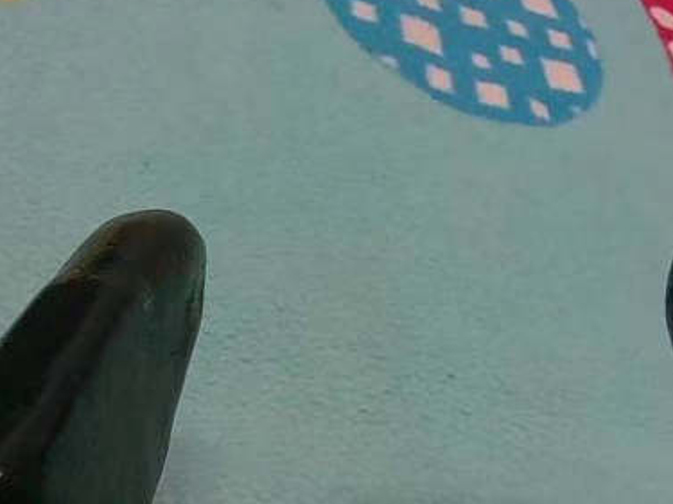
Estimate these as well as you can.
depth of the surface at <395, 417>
About 6.6 inches.
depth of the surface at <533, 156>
About 9.8 inches.
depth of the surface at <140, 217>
About 3.8 inches.
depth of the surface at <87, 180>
About 7.1 inches.
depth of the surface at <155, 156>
About 7.5 inches.
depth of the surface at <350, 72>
About 9.4 inches.
